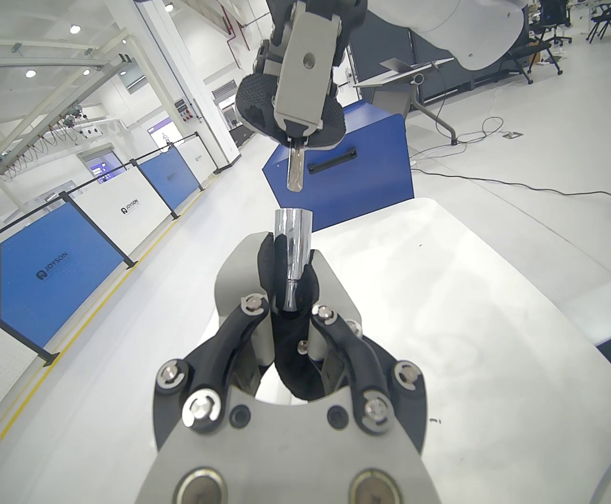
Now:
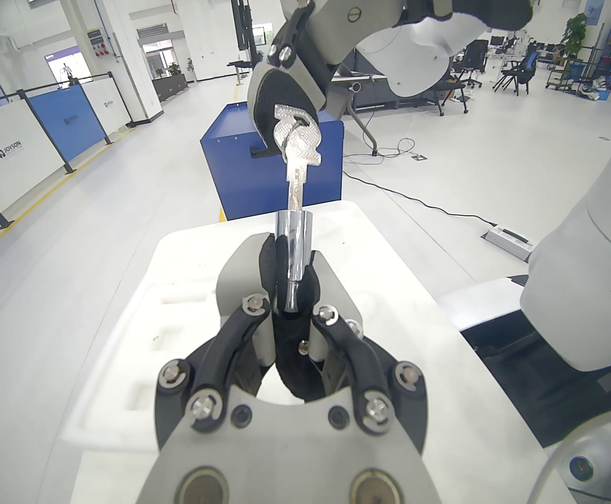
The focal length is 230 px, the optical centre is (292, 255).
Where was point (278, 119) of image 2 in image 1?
moved
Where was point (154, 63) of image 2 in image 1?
[229, 116]
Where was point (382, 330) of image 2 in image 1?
[480, 348]
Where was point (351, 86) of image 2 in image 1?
[412, 79]
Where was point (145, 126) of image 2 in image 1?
[228, 170]
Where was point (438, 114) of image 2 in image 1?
[526, 83]
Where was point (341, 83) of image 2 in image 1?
[400, 80]
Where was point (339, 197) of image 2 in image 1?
[411, 196]
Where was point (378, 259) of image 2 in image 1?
[468, 260]
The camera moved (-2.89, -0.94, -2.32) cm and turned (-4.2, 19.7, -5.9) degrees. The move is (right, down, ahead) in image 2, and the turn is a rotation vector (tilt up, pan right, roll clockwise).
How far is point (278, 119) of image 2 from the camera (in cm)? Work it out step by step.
Match in image 1: it moved, so can't triangulate
Depth by eye ~ 14.2 cm
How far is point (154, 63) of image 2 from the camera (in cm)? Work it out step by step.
Match in image 1: (229, 116)
Lens distortion: too large to triangulate
Depth by eye ~ 556.1 cm
